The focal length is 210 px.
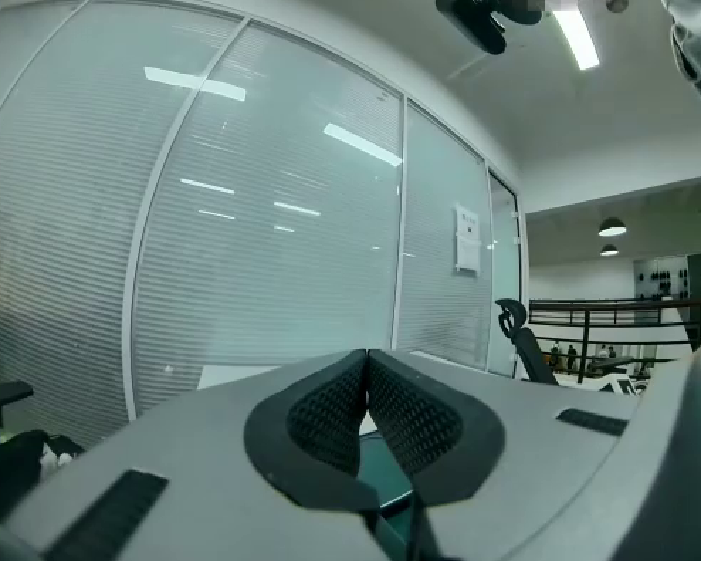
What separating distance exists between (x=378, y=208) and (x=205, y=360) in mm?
1023

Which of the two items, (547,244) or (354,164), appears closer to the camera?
(354,164)

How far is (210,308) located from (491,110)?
3.561 m

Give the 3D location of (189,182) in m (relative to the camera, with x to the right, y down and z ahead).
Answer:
(-0.616, -0.346, 0.655)

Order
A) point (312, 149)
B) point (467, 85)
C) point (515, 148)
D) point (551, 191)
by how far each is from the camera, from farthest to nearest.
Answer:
point (515, 148)
point (551, 191)
point (467, 85)
point (312, 149)

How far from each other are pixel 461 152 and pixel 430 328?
4.875ft

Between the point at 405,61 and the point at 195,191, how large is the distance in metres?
1.862

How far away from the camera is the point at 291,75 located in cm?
79.3

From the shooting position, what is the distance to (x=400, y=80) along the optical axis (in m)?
1.152

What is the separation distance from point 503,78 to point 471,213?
6.842 ft

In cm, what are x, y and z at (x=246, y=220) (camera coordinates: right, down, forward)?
(-40.8, -22.2, 77.1)

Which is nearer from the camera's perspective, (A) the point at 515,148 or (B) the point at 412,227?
(B) the point at 412,227

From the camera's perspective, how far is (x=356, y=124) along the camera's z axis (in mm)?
987

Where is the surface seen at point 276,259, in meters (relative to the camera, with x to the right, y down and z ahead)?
(-0.297, -0.080, 0.834)

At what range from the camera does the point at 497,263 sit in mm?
1809

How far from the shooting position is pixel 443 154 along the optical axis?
135.8cm

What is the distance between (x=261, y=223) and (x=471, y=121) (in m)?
2.294

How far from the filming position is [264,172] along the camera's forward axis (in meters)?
0.790

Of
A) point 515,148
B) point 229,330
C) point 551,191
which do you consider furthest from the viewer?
point 515,148

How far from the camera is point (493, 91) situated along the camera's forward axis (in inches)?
68.63

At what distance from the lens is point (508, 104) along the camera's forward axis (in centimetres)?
186.2

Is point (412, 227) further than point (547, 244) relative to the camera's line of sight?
No

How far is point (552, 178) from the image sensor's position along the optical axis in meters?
1.890
